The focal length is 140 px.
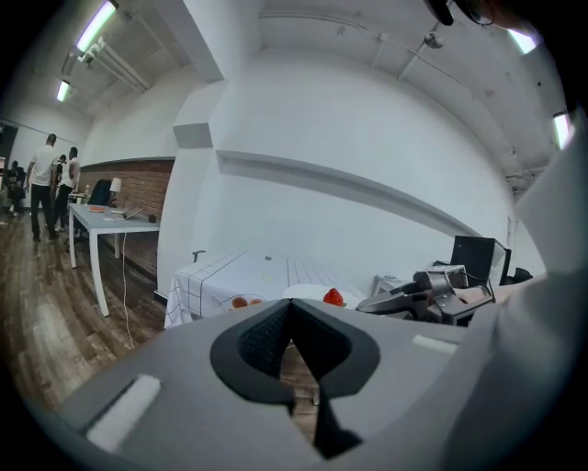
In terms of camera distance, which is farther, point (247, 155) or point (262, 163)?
point (262, 163)

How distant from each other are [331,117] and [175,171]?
1323mm

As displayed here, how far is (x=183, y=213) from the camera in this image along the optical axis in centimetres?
90.5

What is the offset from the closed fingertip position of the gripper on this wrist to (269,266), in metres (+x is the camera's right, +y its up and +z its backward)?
(-0.136, -0.118, -0.615)

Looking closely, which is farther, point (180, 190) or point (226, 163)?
point (226, 163)

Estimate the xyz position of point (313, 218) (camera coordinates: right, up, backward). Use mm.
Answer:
(156, 123, -1056)

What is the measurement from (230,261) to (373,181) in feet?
3.48

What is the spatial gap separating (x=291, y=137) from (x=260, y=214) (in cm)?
62.5

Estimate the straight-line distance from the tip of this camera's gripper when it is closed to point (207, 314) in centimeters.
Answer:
47.5

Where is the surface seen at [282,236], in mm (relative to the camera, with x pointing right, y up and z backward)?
(-86, -20, -1068)

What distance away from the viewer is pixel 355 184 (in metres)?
1.03

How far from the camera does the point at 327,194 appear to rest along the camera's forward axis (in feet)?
3.42

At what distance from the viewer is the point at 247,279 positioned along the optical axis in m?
0.49

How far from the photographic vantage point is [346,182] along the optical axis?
1034mm

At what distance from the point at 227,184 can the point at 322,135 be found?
2.765 ft

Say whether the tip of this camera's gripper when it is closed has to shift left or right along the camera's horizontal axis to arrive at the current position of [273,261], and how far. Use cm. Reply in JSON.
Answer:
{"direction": "left", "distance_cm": 13.1}

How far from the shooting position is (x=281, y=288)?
0.49 meters

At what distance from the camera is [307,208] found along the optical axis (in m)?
1.05

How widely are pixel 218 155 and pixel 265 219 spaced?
0.66 metres

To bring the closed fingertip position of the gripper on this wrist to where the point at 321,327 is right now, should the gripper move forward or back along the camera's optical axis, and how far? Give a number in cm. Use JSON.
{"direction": "back", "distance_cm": 3.8}

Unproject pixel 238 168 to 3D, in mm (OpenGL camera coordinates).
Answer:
(-459, 547, -1047)

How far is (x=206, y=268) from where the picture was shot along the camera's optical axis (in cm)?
48.1

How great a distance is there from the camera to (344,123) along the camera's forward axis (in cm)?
86.0

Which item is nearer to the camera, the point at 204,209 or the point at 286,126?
the point at 286,126

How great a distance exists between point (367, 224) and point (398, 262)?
46.8cm
